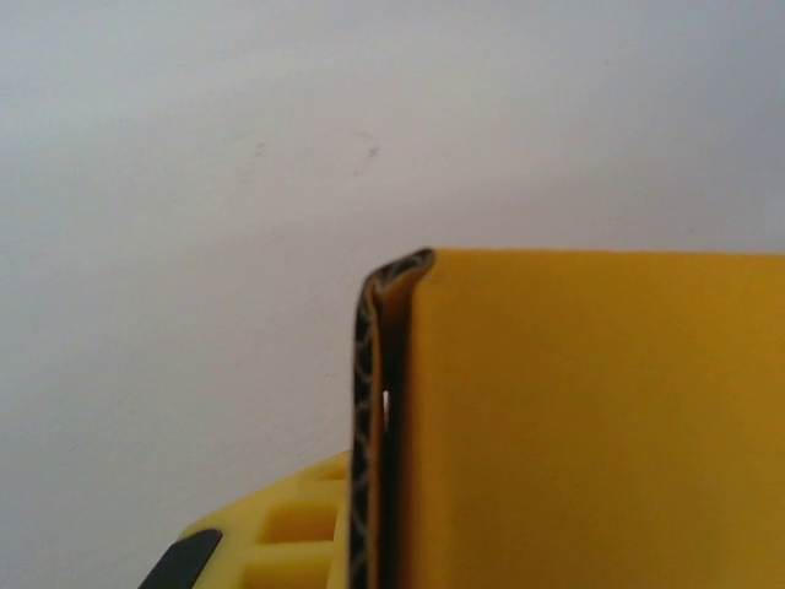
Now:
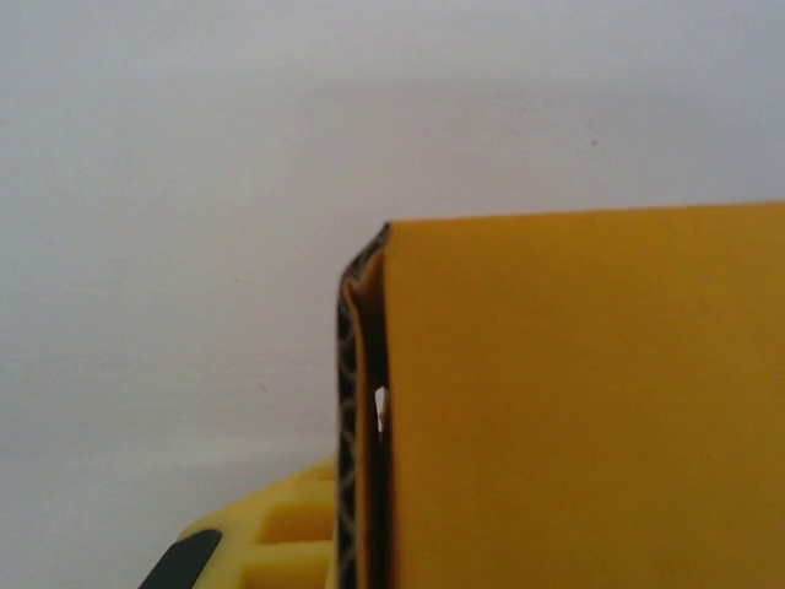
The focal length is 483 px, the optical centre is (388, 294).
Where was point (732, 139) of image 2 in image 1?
[556, 84]
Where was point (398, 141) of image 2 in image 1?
[87, 261]
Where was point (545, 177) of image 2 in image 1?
[329, 224]
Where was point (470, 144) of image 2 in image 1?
[204, 221]
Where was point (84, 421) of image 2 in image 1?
out of view
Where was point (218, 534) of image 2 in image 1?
on the gripper
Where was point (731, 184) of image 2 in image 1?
[579, 137]
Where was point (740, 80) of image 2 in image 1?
[534, 17]
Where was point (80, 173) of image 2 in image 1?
out of view
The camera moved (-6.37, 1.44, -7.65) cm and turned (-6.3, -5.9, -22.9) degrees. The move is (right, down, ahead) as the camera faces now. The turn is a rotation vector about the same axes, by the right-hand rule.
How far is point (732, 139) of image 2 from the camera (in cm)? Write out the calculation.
Match in image 1: (556, 84)
Lens distortion: small
Without the rotation = (556, 84) rotated by (6.3, 5.9, 22.9) degrees = (711, 109)
Shift in y = 109 - 139 = -30 px
Pixels from centre = 109 - 294 = -185 px
Depth = (focal length × move down - pixels from centre × move ahead) / shift = (483 × 1.44 - (-185) × (-7.65)) / (-30) = (695.52 - 1415.25) / (-30) = -719.73 / (-30) = 24.0 cm
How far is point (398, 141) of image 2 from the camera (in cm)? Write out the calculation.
Match in image 1: (87, 261)
Lens distortion: small
Without the rotation = (87, 261) rotated by (6.3, 5.9, 22.9) degrees = (189, 109)
Shift in x = 189 - 398 = -209 px
Pixels from centre = 189 - 388 = -199 px
Depth = (focal length × move right - pixels from centre × move ahead) / shift = (483 × (-6.37) - (-199) × (-7.65)) / (-209) = (-3076.71 - 1522.35) / (-209) = -4599.06 / (-209) = 22.0 cm
